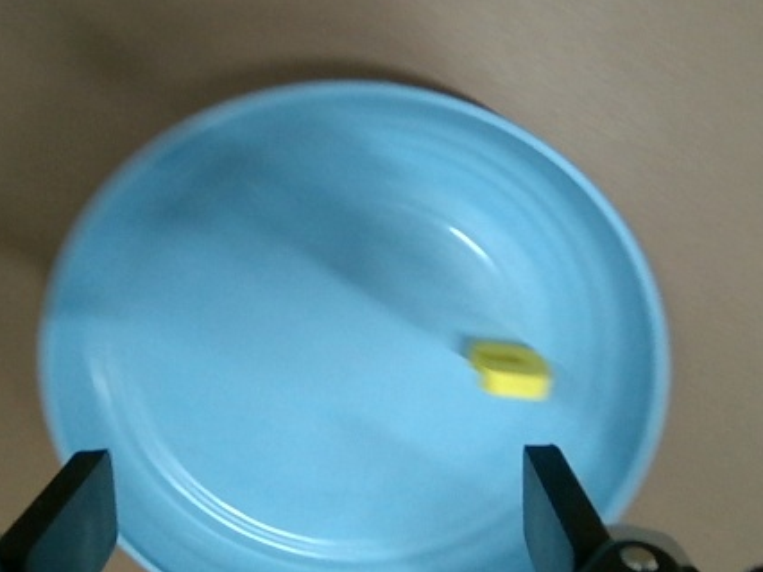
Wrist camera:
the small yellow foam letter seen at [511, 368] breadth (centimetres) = 2.4
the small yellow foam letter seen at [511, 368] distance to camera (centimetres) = 22.1
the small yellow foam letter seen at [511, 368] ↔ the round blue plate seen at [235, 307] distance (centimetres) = 9.2
